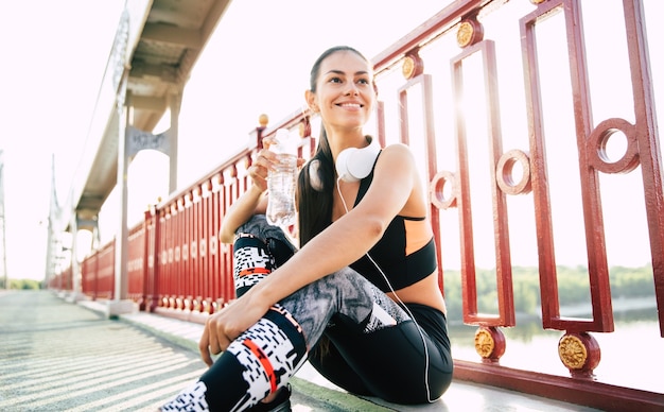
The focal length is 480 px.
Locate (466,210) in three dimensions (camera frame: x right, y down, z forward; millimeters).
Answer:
(477, 17, 1703)

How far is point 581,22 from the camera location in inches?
51.9

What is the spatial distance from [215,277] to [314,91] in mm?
2652

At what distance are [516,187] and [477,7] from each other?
66cm

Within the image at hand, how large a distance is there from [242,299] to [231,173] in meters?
2.98

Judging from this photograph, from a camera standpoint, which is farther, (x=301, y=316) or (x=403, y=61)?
(x=403, y=61)

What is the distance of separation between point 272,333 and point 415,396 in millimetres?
536

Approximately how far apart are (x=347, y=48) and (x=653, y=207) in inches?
43.2

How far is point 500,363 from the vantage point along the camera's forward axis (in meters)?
1.59

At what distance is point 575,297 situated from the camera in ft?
224

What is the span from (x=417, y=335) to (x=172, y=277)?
15.4ft

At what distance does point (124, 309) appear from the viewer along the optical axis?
630 centimetres

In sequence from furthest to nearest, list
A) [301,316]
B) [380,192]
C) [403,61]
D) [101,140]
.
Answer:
[101,140]
[403,61]
[380,192]
[301,316]

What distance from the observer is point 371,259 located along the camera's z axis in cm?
141

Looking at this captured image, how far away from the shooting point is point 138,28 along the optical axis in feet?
21.0

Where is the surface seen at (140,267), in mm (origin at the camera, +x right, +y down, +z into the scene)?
(-2886, 919, 7219)

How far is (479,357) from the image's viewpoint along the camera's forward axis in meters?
1.68

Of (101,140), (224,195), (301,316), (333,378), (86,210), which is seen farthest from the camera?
(86,210)

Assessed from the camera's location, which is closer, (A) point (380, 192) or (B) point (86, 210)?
(A) point (380, 192)

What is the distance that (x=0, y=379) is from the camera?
7.14 ft

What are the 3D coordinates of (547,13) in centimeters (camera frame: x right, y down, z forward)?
(64, -57, 142)

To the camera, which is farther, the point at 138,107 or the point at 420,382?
the point at 138,107

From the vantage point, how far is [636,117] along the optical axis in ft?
3.79
